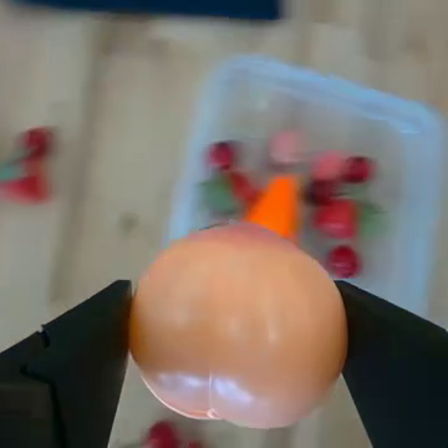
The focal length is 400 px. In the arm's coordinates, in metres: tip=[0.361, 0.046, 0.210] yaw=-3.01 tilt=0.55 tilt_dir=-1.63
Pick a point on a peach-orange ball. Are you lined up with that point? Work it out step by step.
Peach-orange ball: at (238, 326)
Going straight down, the gripper lands at: (229, 298)
Error right in the picture ≈ -0.003 m
Error up in the picture ≈ -0.006 m
Picture right, in the arm's axes = (cos(yaw), sin(yaw)) = (cos(-3.01), sin(-3.01)) = (-0.991, -0.131)
Picture up, in the arm's axes = (-sin(yaw), cos(yaw)) = (0.131, -0.991)
Move = error right · picture right + error up · picture up = -0.003 · (-0.991, -0.131) + (-0.006) · (0.131, -0.991) = (0.002, 0.006) m
Goal = tip + move = (0.361, 0.046) + (0.002, 0.006) = (0.363, 0.052) m
Length of the move = √(0.002² + 0.006²) = 0.006 m
Lined up (within 0.02 m)? 0.006 < 0.02, so yes
